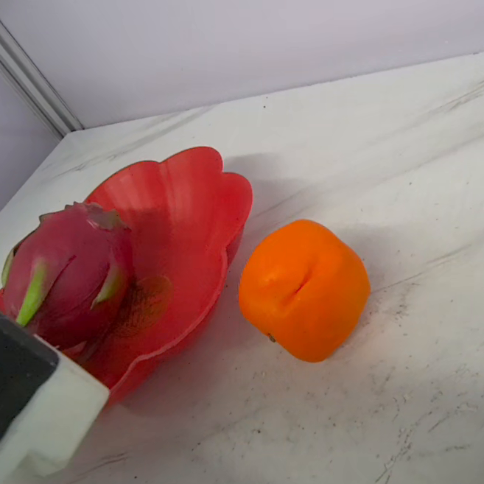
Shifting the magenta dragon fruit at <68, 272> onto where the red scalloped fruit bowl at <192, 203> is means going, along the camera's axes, 74 mm right, 57 mm up and 78 mm forward.
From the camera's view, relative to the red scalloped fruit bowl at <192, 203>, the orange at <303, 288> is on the right.
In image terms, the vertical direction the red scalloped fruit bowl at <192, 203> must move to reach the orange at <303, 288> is down.
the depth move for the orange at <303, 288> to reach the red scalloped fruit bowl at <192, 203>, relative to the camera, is farther
